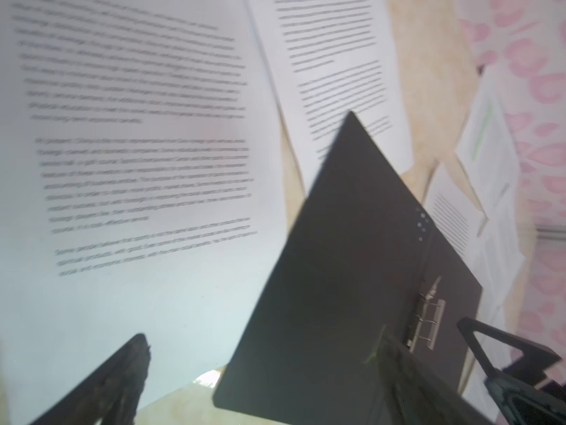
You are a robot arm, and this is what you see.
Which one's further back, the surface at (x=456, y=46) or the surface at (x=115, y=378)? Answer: The surface at (x=456, y=46) is the more distant one.
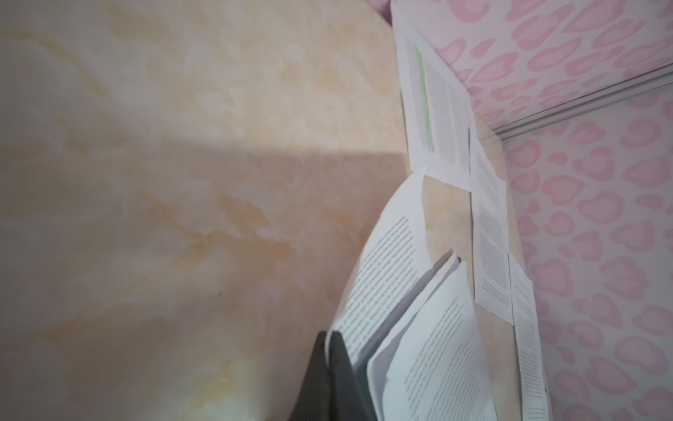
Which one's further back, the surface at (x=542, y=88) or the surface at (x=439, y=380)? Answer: The surface at (x=542, y=88) is the more distant one.
